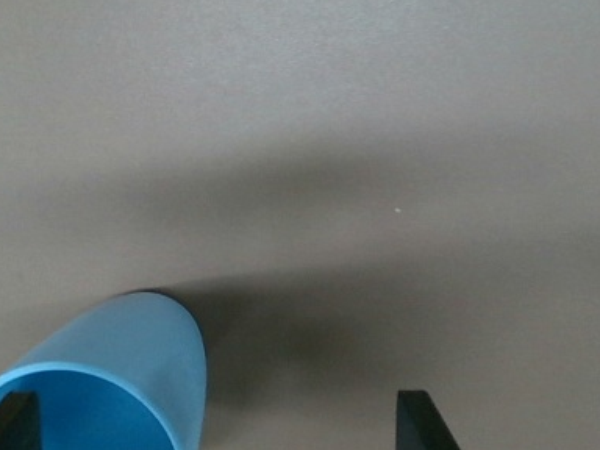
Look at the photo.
Query: How far is the fingertip position from the blue cup at (130,382)?
Result: I'd put it at 40 mm.
